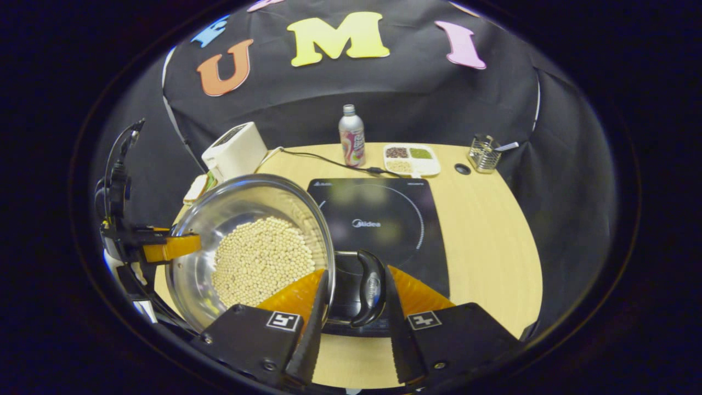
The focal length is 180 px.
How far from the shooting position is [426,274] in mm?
230

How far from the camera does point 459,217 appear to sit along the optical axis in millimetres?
338

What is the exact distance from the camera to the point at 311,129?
660 millimetres

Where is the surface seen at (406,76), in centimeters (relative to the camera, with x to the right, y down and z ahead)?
(19.0, -49.5, 44.7)

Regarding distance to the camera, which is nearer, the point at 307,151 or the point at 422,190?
the point at 422,190

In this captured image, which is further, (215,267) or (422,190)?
(422,190)

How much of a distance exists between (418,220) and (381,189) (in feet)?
0.36

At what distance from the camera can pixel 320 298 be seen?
3.84 inches

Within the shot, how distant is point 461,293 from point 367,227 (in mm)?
225

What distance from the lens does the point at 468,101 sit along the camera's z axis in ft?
1.50

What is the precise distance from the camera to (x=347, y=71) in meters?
0.46

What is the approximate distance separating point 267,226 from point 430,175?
40.3 cm

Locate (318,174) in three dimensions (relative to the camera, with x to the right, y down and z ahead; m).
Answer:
(-0.096, -0.089, 0.506)

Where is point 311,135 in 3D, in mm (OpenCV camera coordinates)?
(-171, -316, 684)

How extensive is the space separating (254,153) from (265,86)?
32.9 centimetres

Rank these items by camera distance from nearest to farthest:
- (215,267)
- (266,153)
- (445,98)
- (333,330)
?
(333,330) < (215,267) < (445,98) < (266,153)

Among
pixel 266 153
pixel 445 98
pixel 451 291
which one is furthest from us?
pixel 266 153

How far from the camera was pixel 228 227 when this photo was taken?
0.24 m

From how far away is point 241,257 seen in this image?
0.695ft

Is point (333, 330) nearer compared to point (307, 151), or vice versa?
point (333, 330)

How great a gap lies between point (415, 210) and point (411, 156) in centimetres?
25.0

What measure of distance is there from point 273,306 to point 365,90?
68.7cm

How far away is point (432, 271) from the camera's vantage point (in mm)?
231
